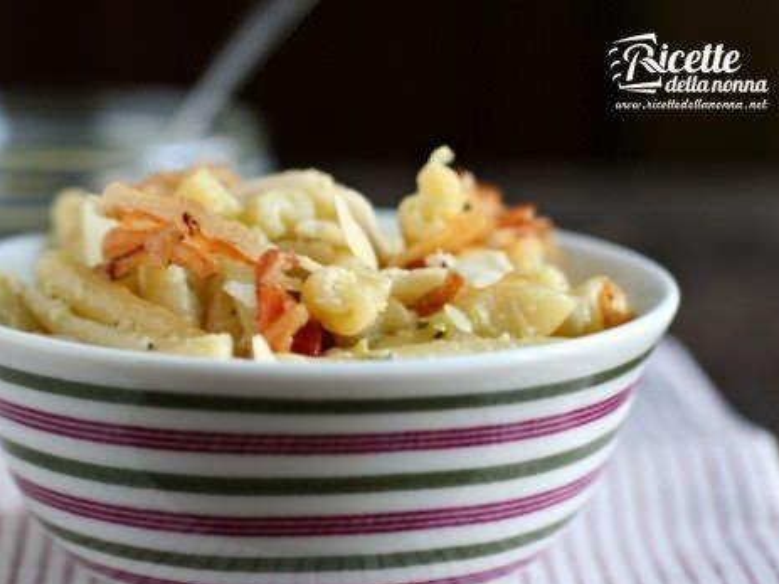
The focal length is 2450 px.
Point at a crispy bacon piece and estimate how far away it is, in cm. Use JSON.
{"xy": [164, 244], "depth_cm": 45.1}
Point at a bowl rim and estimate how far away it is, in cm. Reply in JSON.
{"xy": [296, 371], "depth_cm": 41.7}
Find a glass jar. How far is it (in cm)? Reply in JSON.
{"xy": [0, 192], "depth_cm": 70.5}
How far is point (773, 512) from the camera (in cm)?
54.4
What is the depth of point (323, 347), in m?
0.451
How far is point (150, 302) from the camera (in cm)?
45.9
